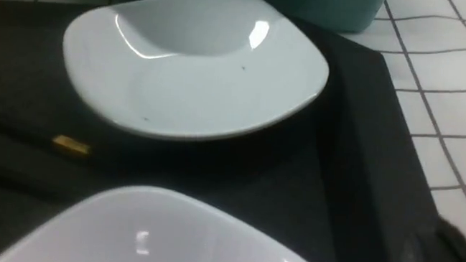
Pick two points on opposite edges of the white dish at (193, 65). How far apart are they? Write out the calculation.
Real span ≈ 12.9 cm
Edge pixels: (75, 88), (313, 45)
Span in pixels = √((313 - 75)² + (88 - 45)²) = 242 px
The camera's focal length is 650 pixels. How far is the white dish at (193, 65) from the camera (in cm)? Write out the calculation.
Depth = focal length · real span / span in pixels = 650 · 12.9 / 242 = 34.6 cm
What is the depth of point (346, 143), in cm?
31.3
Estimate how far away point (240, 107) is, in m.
0.345
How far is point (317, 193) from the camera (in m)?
0.311
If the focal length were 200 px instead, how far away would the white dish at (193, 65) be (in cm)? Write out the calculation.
Depth = focal length · real span / span in pixels = 200 · 12.9 / 242 = 10.7 cm
